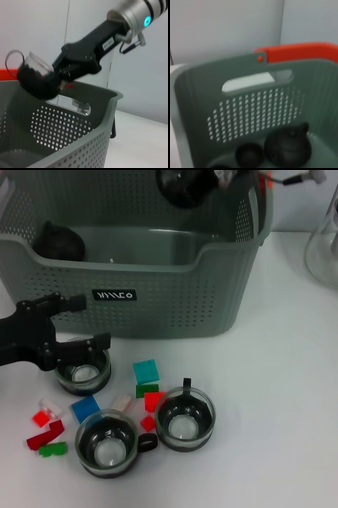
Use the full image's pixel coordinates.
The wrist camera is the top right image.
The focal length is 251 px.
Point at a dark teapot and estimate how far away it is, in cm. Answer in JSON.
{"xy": [288, 147], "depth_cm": 40.0}
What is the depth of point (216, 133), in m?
0.389
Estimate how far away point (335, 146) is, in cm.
44.7
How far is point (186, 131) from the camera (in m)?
0.323
